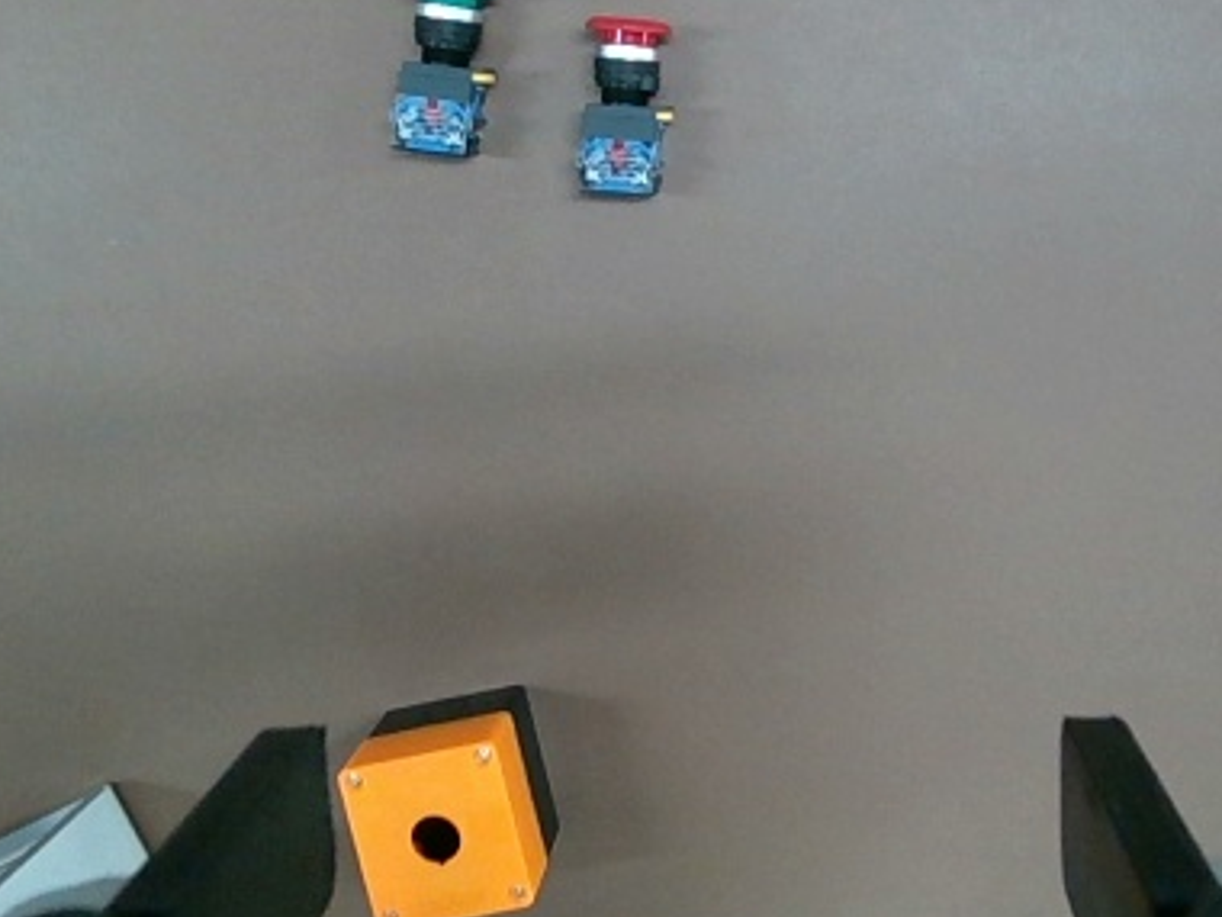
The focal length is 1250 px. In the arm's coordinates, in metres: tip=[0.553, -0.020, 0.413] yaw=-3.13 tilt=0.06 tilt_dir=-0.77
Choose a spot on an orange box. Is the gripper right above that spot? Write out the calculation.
Orange box: at (445, 786)
Where the gripper would land: (786, 350)
Gap right in the image ≈ -0.151 m
Gap up in the image ≈ -0.184 m
Image right, in the arm's axes = (cos(yaw), sin(yaw)) = (cos(-3.13), sin(-3.13)) = (-1.000, -0.012)
Image up, in the arm's axes = (-sin(yaw), cos(yaw)) = (0.012, -1.000)
Move = gap right × image right + gap up × image up = -0.151 × (-1.000, -0.012) + (-0.184) × (0.012, -1.000) = (0.149, 0.186) m
New position = tip + move = (0.553, -0.020) + (0.149, 0.186) = (0.702, 0.166) m
Length of the move = √(0.149² + 0.186²) = 0.238 m
Lined up (within 0.02 m)? 0.238 ≥ 0.02, so no
